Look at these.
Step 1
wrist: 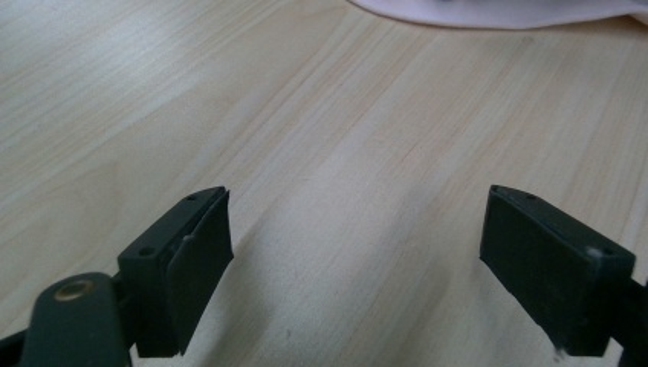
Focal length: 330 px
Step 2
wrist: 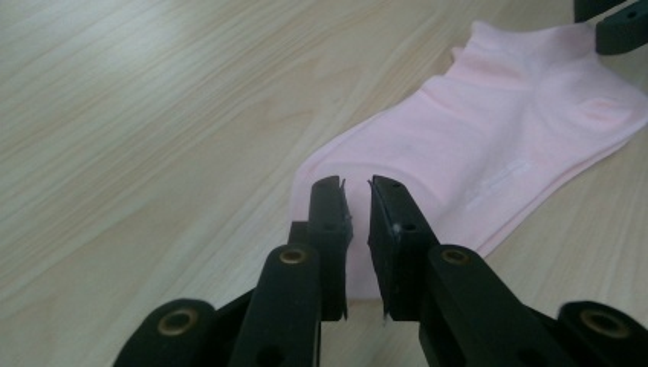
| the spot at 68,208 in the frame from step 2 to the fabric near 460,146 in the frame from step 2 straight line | 169 mm |
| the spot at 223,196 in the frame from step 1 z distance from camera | 88 mm |
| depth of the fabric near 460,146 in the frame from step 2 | 138 mm |
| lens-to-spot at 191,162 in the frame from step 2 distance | 154 mm |
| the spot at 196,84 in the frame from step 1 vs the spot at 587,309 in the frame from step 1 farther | the spot at 196,84 in the frame from step 1 |
